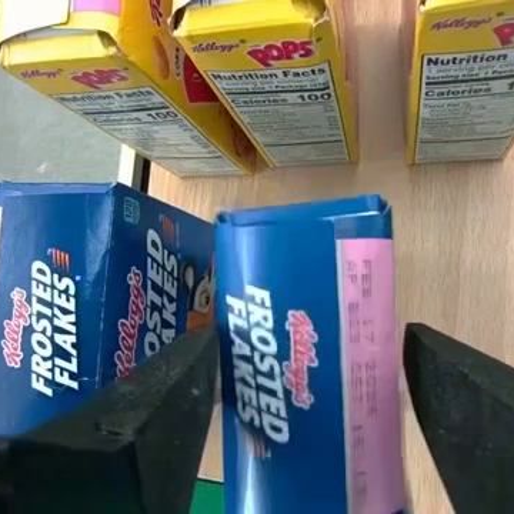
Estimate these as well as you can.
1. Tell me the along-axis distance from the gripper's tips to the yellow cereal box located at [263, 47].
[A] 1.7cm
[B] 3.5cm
B
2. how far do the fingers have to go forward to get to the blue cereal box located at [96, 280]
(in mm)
8mm
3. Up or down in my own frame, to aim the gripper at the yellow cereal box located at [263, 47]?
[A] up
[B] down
A
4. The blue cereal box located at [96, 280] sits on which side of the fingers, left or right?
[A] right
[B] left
B
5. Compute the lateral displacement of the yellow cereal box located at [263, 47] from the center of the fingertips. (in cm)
left 1.2cm
